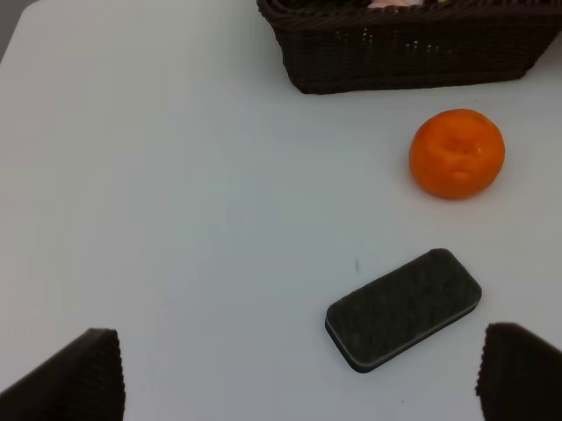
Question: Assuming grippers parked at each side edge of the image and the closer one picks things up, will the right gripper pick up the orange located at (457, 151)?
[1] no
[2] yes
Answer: 2

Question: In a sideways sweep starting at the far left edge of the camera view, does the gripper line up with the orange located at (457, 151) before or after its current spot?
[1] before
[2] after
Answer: 2

